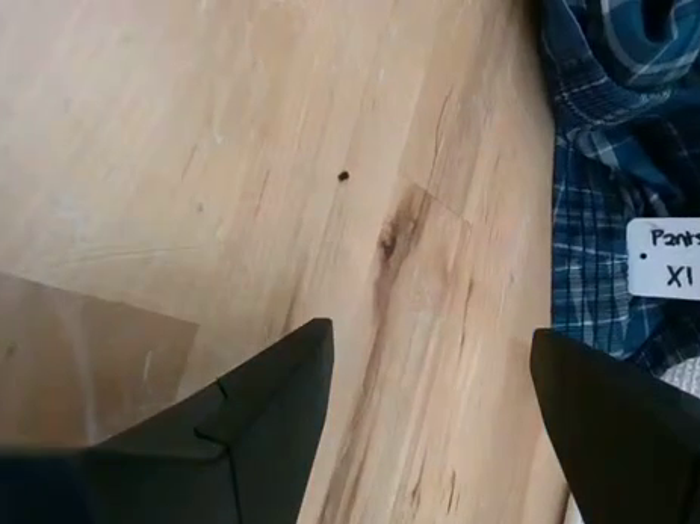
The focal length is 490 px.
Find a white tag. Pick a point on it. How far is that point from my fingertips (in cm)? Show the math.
Where the fingertips would meet: pixel (433, 357), depth ~ 10.9 cm
White tag: pixel (687, 260), depth ~ 20.2 cm
Ahead = object depth - fingertip depth = 20.2 - 10.9 = 9.3 cm
Right of the fingertips ~ 11.5 cm
Down from the fingertips ~ -2.4 cm
Straight-line distance = sqrt(ahead**2 + right**2 + down**2) = sqrt(9.3**2 + 11.5**2 + (-2.4)**2) = 15.0 cm
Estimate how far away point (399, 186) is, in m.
0.152
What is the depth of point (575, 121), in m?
0.195
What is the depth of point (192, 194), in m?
0.101
